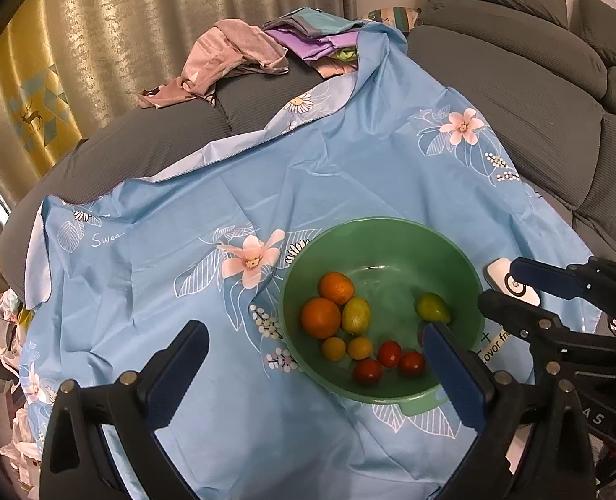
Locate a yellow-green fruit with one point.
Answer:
(355, 314)

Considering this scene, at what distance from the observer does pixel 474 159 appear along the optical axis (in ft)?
1.486

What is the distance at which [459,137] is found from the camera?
1.570 ft

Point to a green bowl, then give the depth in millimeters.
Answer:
(385, 235), 299 millimeters

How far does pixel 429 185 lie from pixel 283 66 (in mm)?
434

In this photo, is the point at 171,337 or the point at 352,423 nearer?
the point at 352,423

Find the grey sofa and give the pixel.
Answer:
(527, 80)

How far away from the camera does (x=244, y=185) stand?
1.580ft

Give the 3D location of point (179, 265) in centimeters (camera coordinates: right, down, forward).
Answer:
(-20.6, 2.4, 37.6)

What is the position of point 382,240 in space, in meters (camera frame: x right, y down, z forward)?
(0.090, -0.012, 0.303)

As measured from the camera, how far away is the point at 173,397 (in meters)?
0.072

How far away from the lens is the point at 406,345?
10.31 inches

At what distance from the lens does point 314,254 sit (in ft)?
0.943

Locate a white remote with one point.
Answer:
(510, 283)

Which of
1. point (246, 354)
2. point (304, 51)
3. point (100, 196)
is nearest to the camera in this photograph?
point (246, 354)

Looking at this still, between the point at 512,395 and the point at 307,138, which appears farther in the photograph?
the point at 307,138

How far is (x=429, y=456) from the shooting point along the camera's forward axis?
17.5 centimetres

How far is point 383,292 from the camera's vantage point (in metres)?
0.307

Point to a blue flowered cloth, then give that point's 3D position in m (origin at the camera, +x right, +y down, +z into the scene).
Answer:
(234, 194), at (-0.140, -0.106, 0.467)

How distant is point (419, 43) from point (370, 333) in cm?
81.6

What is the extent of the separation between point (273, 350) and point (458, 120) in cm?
61.1

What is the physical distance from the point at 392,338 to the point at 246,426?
19.4cm
